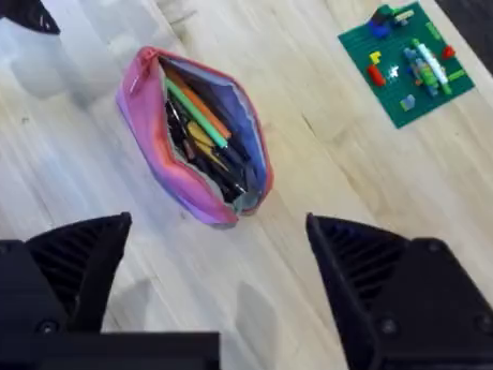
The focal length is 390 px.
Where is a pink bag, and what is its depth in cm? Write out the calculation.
Position in the image: (190, 186)
Edges: (155, 48), (242, 214)
Size in the image = √((242 − 155)² + (214 − 48)²) = 187 px
Real size ≈ 20.2 cm
Depth = focal length × real size ÷ size in the image = 390 × 20.2 ÷ 187 = 42.1 cm
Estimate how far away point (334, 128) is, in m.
0.535
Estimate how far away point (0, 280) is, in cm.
12.7
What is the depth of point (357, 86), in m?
0.558
